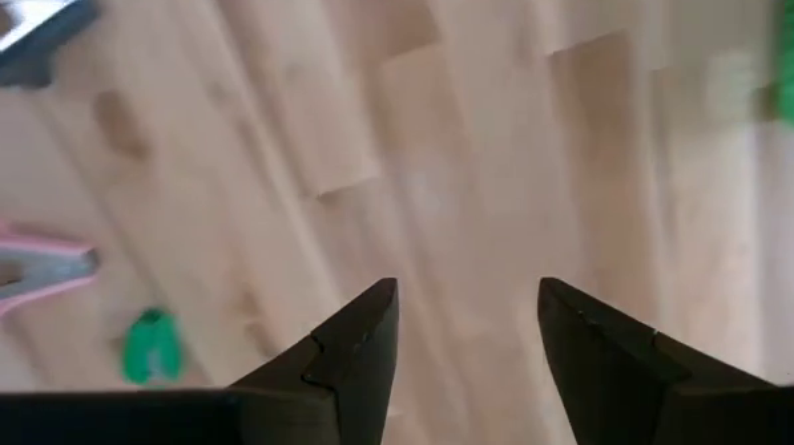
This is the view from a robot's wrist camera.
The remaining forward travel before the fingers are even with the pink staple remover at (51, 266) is 3.4 inches.
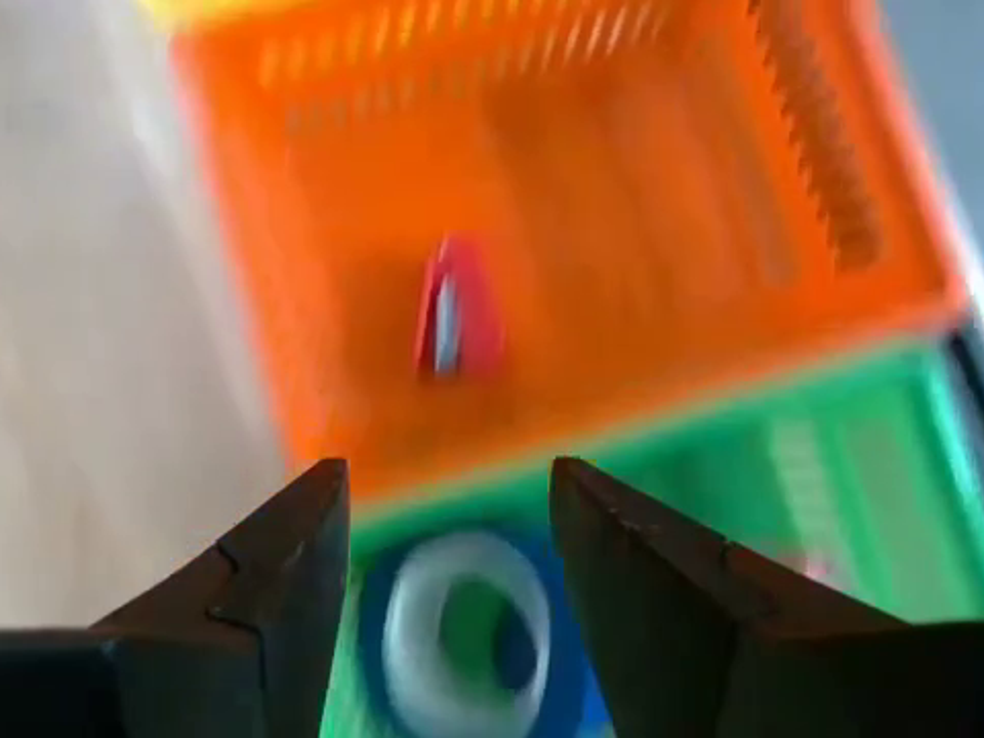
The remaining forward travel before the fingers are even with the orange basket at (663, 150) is 4.6 inches.
